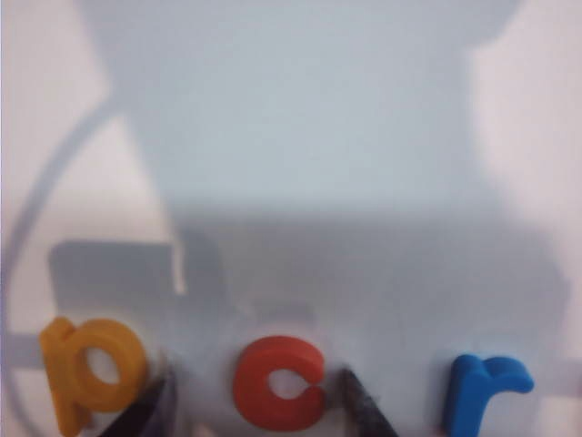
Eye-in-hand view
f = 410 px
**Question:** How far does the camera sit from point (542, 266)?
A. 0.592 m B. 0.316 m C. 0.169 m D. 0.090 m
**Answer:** D

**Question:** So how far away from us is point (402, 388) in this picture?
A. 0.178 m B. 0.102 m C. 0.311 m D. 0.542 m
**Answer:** B

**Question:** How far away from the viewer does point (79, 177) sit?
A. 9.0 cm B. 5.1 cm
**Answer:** A

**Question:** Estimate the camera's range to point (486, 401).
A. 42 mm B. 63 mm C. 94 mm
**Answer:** C

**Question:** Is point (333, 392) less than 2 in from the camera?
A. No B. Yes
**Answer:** A

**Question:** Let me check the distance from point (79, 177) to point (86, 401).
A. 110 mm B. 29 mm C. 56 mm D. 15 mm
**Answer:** C

